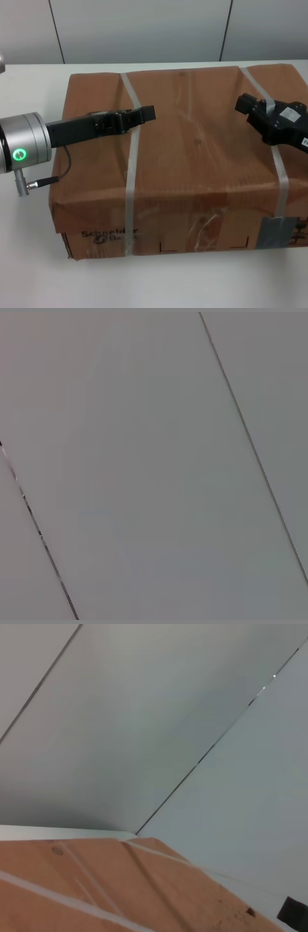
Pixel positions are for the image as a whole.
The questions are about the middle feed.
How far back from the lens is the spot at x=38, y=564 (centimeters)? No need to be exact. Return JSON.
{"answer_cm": 94}
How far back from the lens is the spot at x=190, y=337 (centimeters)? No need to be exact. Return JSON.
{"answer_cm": 74}
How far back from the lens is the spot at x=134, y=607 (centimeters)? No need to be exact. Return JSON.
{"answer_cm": 89}
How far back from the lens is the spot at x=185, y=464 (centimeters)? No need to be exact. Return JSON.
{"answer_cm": 79}
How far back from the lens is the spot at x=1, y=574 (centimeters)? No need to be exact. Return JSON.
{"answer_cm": 91}
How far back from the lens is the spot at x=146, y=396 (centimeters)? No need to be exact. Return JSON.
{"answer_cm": 80}
